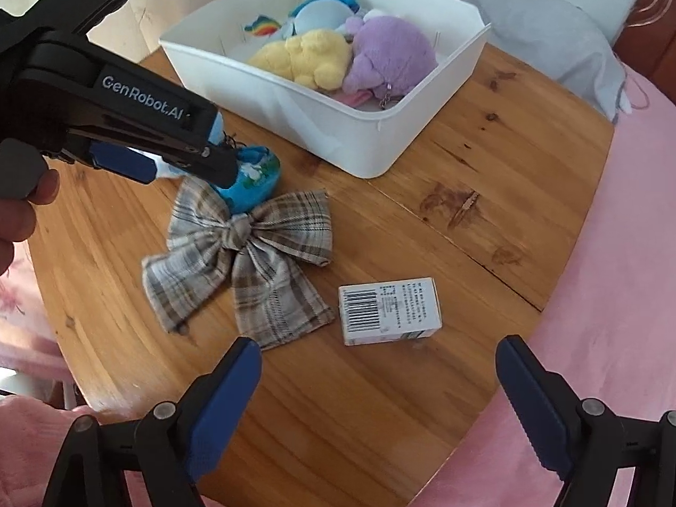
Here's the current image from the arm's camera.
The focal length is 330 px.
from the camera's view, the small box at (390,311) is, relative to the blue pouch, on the right.
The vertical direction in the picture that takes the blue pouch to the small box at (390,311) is down.
